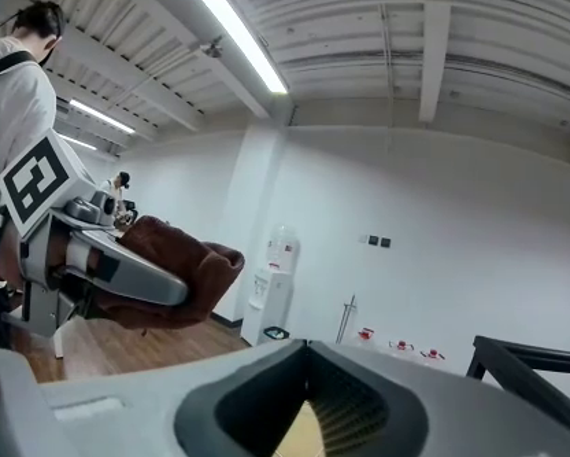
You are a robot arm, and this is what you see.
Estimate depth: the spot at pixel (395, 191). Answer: about 173.1 cm
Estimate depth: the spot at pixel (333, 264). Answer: about 189.5 cm
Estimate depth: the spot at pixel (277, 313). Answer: about 203.7 cm
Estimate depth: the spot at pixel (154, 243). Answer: about 17.1 cm
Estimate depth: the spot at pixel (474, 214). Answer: about 138.0 cm
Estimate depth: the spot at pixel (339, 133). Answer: about 205.0 cm
